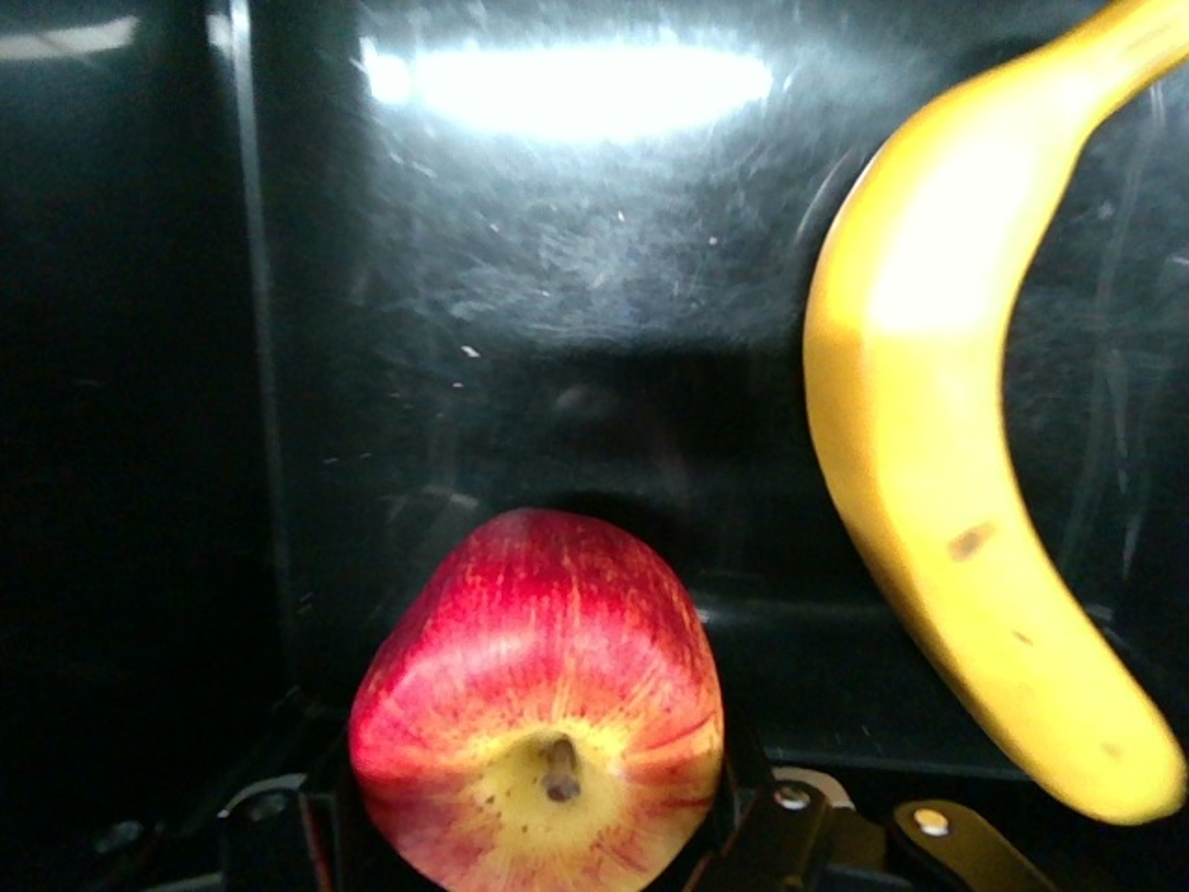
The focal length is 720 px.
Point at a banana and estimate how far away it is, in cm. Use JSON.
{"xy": [939, 227], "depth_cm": 13.9}
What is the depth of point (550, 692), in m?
0.125
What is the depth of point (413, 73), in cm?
16.5
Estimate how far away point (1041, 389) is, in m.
0.179
